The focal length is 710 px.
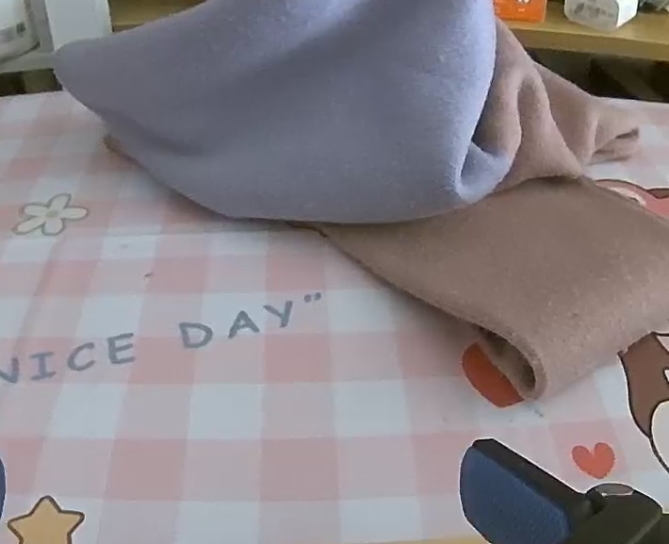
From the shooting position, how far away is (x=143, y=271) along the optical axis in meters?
0.311

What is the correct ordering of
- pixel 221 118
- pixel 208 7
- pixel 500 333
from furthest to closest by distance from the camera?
pixel 221 118, pixel 208 7, pixel 500 333

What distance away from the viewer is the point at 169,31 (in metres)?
0.295

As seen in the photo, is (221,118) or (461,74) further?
(221,118)

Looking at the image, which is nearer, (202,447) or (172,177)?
(202,447)

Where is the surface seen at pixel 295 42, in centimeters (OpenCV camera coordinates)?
(-1.5, -9.7, 29.0)

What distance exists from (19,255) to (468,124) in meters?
0.217

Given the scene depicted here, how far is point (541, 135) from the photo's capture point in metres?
0.331

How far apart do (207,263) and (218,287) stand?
0.059 feet

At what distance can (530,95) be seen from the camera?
327 mm

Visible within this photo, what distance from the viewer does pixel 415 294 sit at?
28.5cm

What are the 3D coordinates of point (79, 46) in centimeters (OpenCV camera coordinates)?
(-13.0, -11.9, 33.8)

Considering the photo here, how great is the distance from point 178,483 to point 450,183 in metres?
0.156

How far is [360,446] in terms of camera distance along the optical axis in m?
0.241

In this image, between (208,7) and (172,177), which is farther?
(172,177)

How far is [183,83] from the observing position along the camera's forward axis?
1.023ft

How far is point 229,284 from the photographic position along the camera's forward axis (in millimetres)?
306

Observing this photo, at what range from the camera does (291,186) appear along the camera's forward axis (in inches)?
12.39

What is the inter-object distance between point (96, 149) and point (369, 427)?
9.91 inches

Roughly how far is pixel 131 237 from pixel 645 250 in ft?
0.793

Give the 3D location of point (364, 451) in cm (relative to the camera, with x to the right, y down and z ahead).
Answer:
(1.1, 6.1, 23.9)

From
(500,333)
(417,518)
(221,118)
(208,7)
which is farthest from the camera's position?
(221,118)
